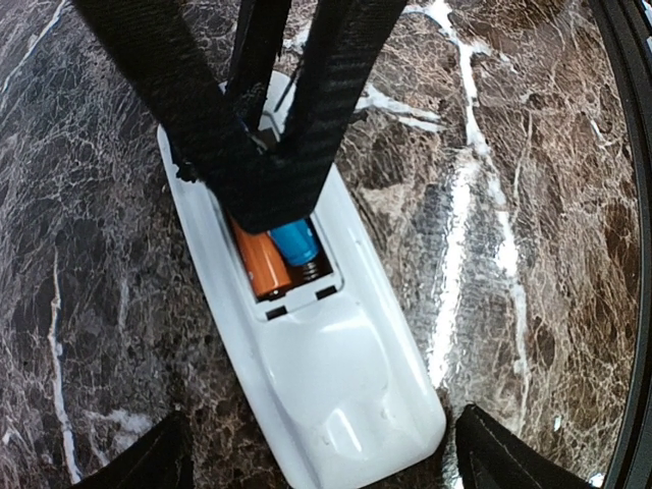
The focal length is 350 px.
Between the spot at pixel (60, 56) and the spot at pixel (374, 23), the one more in the foreground is the spot at pixel (374, 23).
The spot at pixel (337, 386) sits 83 millimetres from the camera.
The distance between the lens and the spot at pixel (117, 419) is 98 millimetres.
Seen from the camera, the spot at pixel (224, 439) lies at a depth of 98 millimetres.
